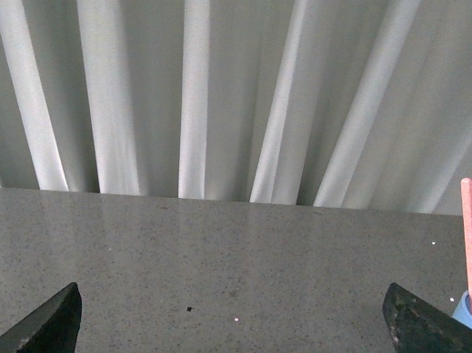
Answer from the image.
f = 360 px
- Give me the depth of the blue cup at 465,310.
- 33.0 centimetres
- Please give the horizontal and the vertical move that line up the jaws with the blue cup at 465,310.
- right: 23.9 centimetres, then down: 16.8 centimetres
